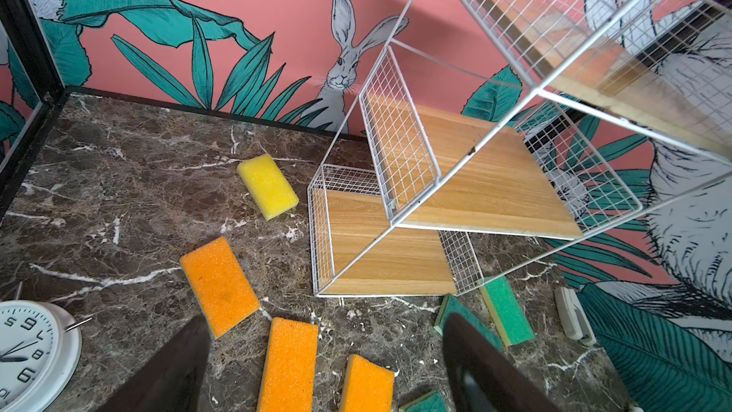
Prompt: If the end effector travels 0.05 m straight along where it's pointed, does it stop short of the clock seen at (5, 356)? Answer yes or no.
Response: Yes

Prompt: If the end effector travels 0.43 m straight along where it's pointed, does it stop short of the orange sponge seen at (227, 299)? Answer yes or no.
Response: No

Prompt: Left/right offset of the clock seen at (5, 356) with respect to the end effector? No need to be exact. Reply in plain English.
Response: To line the gripper up with the clock seen at (5, 356), it needs to move 0.32 m to the left.

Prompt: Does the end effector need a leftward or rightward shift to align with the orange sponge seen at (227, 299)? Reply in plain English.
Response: Relative to my fingers, the orange sponge seen at (227, 299) is on my left.

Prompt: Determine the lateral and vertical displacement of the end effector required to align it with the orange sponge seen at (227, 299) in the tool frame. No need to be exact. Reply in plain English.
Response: The sideways and vertical offset from the gripper's axis to the orange sponge seen at (227, 299) is 0.14 m to the left and 0.25 m down.

